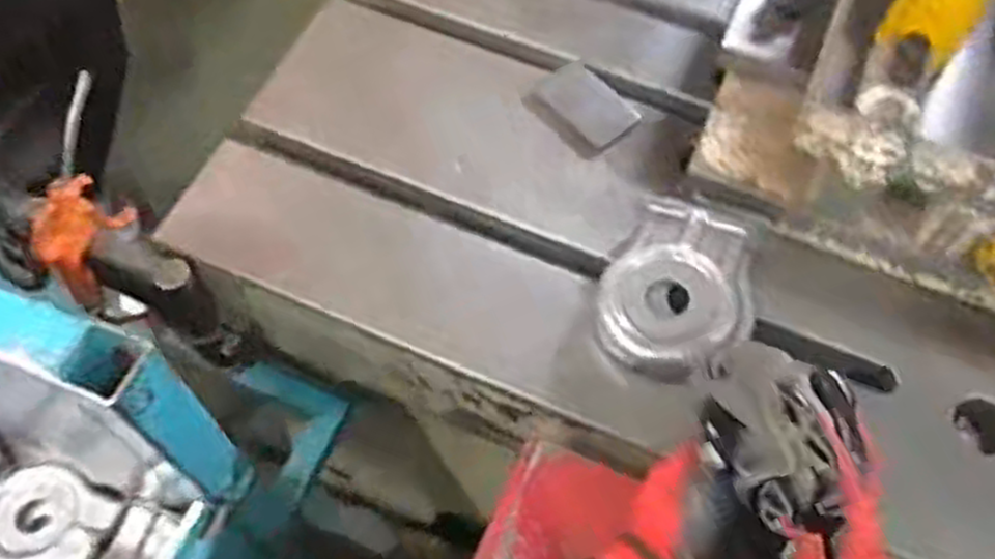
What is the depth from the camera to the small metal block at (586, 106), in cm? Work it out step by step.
Opposite edges: (552, 73), (622, 136)
True size across the view ≈ 8.2 cm
Size in pixels = sqrt((622 - 552)^2 + (136 - 73)^2) = 94 px
Focal length ≈ 830 px
Distance = focal length * true size / size in pixels = 830 * 8.2 / 94 = 72.4 cm
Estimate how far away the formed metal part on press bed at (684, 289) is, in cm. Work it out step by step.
Opposite edges: (671, 198), (671, 381)
True size across the view ≈ 13.4 cm
Size in pixels = 381 - 198 = 183 px
Distance = focal length * true size / size in pixels = 830 * 13.4 / 183 = 60.8 cm
